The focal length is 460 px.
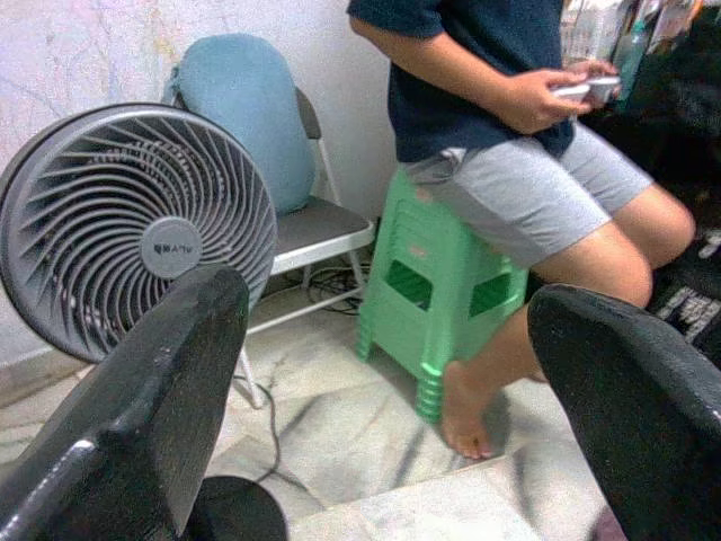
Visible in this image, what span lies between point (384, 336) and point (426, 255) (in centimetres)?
26.7

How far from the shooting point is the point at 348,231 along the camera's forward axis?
1102 millimetres

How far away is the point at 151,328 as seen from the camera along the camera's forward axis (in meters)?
0.069

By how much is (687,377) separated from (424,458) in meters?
1.023

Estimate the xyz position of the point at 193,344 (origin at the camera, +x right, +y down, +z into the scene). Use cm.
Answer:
(-2.5, 1.1, 6.9)

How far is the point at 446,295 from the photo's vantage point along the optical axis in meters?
0.978

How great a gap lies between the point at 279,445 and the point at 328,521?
0.663ft

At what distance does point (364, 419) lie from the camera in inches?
42.57

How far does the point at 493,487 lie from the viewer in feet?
3.124

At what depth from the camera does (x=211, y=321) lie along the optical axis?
0.251 ft

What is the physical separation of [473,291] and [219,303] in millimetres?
952

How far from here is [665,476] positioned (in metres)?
0.065

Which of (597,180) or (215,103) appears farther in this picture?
(215,103)

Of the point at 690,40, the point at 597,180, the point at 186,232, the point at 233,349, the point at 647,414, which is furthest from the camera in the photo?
the point at 690,40

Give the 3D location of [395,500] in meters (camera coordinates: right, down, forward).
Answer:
(0.068, 0.460, 0.914)

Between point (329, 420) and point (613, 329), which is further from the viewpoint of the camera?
point (329, 420)

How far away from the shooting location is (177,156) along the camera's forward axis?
44.0 centimetres

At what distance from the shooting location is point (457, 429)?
1004 mm

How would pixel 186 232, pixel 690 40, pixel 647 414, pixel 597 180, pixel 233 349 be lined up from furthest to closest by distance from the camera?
pixel 690 40 > pixel 597 180 > pixel 186 232 > pixel 233 349 > pixel 647 414

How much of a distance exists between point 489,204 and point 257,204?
0.438 meters

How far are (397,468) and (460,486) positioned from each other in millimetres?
135

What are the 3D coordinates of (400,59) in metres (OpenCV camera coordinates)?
(0.063, -0.348, 0.748)

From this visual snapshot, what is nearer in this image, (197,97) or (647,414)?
(647,414)
